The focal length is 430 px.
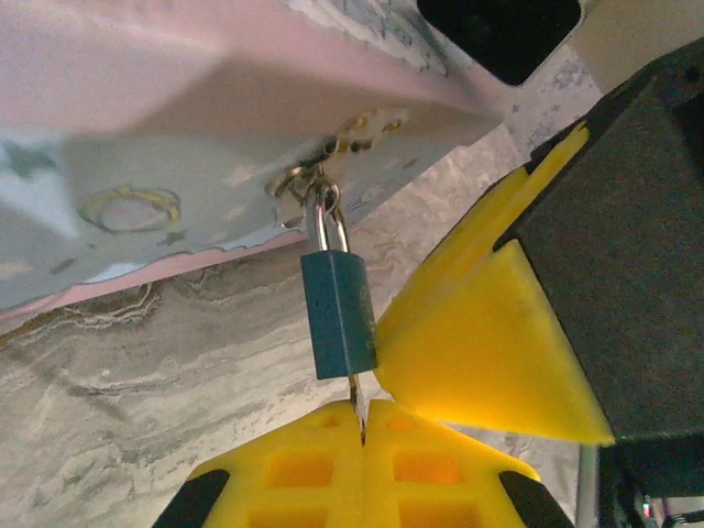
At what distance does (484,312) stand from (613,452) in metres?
0.409

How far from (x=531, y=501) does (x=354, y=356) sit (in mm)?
38

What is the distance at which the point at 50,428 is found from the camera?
94 mm

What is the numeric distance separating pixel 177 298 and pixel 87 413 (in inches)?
1.53

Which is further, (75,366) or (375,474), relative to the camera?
(75,366)

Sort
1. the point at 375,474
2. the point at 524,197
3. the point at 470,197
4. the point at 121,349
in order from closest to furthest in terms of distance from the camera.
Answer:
the point at 375,474 → the point at 524,197 → the point at 121,349 → the point at 470,197

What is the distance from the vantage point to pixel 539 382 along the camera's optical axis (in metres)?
0.069

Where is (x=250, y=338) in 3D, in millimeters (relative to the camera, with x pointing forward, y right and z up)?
(143, -35, -24)

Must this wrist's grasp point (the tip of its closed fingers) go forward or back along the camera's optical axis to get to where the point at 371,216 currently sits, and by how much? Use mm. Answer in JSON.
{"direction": "forward", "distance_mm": 138}

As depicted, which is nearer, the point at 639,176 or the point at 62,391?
the point at 639,176

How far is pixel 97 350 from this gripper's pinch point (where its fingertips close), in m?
0.069

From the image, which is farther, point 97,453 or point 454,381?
point 97,453

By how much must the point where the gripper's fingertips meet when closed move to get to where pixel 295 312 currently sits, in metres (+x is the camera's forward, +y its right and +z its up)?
(0.070, -0.025, 0.017)

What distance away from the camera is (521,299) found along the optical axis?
6.7 cm

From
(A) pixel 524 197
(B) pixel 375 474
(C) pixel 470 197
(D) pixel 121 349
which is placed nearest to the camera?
(B) pixel 375 474

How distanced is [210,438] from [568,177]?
111 millimetres

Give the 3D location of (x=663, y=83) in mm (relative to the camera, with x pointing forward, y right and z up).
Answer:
(71, 51, 30)

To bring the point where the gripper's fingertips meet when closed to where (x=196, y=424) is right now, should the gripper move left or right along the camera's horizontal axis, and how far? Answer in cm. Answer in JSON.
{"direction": "left", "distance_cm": 4.6}

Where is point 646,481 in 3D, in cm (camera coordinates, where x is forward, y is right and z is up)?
(37.4, 25.3, -19.0)

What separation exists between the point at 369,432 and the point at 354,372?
1.1 centimetres

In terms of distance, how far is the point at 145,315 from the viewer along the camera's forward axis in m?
0.120

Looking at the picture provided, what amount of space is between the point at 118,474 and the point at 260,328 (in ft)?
0.195

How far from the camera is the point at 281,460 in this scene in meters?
0.071

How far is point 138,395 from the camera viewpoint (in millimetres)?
110

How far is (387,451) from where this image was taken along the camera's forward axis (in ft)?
0.227

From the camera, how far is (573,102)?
1.959 feet

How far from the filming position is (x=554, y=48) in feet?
0.372
